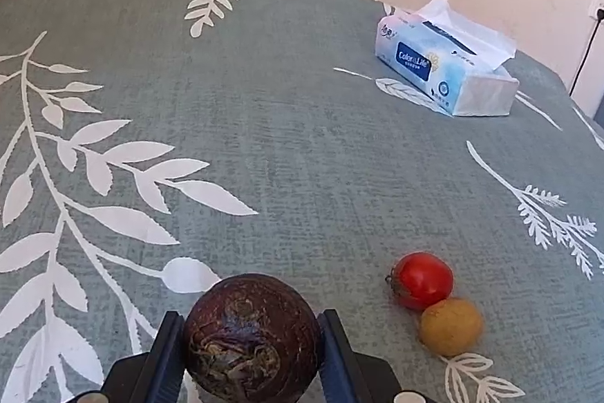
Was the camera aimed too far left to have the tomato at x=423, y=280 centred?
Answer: Yes
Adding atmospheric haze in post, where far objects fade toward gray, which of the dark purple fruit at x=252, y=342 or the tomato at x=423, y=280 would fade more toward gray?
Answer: The tomato
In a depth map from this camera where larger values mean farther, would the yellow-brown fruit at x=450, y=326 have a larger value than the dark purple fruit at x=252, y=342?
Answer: Yes
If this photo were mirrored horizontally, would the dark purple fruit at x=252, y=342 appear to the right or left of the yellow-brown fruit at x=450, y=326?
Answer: Right
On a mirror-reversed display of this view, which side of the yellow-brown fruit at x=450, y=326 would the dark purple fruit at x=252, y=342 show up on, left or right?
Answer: Right
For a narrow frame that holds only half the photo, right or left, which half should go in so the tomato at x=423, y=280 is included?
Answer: Right
